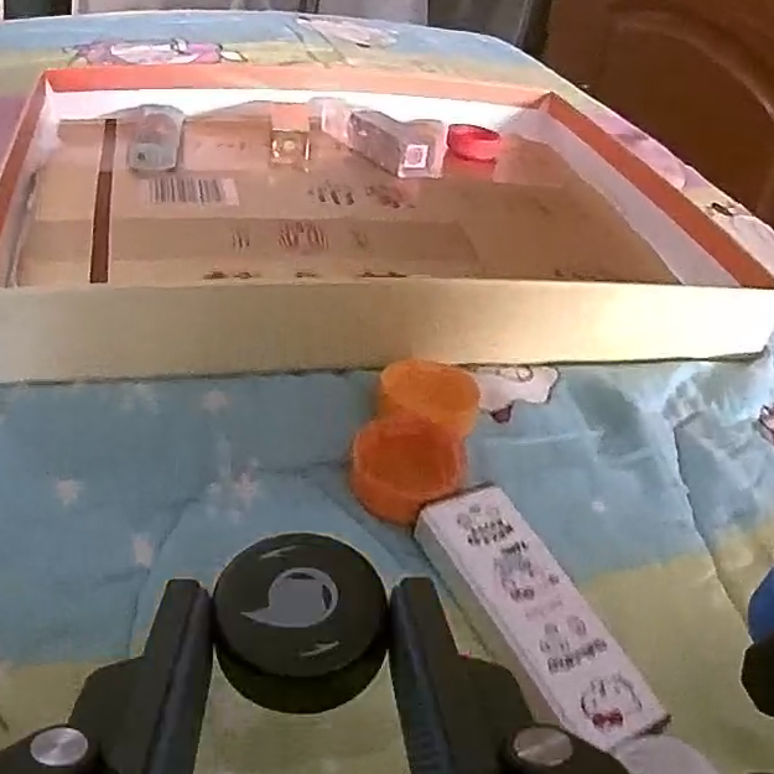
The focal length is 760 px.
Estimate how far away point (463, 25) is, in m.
1.593
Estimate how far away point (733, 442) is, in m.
0.231
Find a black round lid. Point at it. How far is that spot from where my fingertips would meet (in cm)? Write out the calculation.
Where the fingertips would meet: at (302, 602), depth: about 13.1 cm
Black round lid: at (301, 609), depth: about 11.7 cm
Ahead = object depth - fingertip depth = 11.7 - 13.1 = -1.4 cm
Right of the fingertips: about 0.0 cm
Down from the fingertips: about -0.2 cm
Total distance = sqrt(ahead^2 + right^2 + down^2) = sqrt((-1.4)^2 + 0.0^2 + (-0.2)^2) = 1.4 cm
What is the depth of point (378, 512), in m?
0.193
